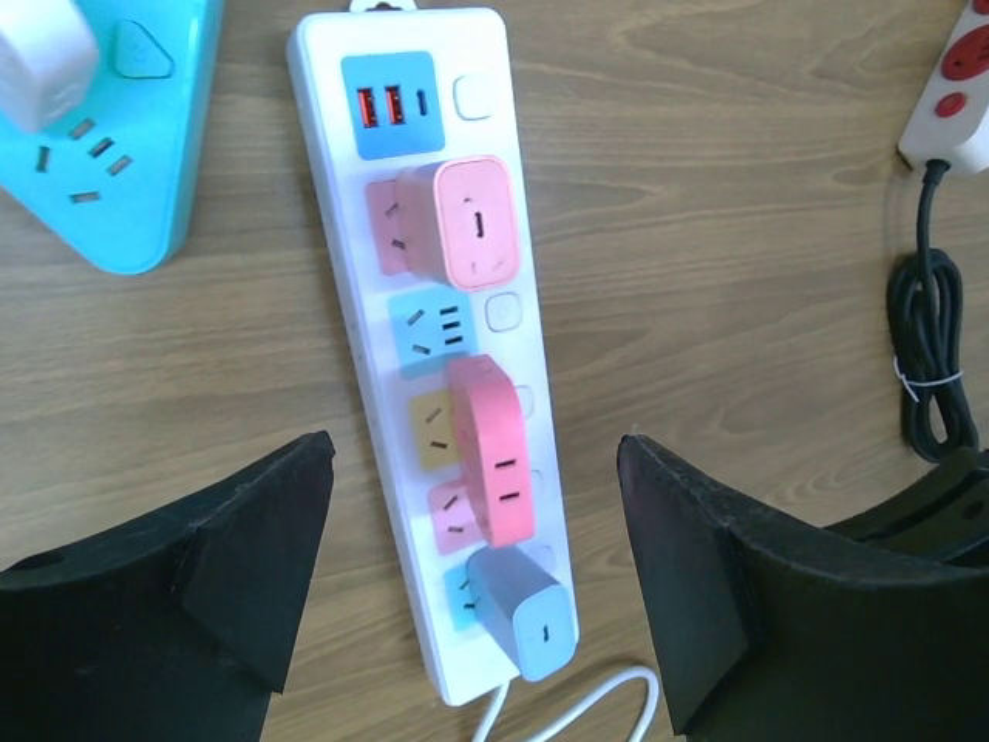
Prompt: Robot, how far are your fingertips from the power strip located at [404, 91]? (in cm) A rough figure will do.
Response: approximately 14 cm

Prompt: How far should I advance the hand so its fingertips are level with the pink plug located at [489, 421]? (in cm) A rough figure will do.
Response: approximately 3 cm

